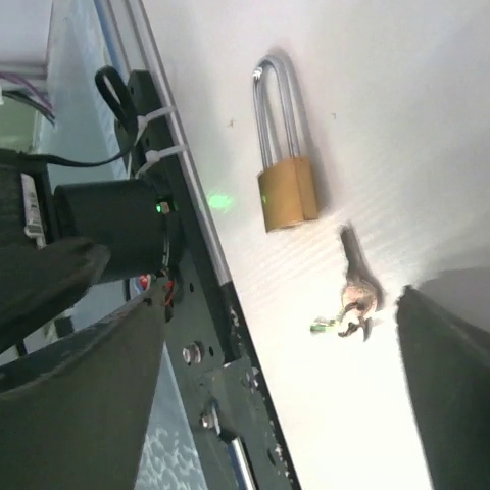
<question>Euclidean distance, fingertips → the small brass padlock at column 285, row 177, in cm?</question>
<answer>5.1 centimetres.</answer>
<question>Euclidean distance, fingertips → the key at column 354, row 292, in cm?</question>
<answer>3.1 centimetres.</answer>
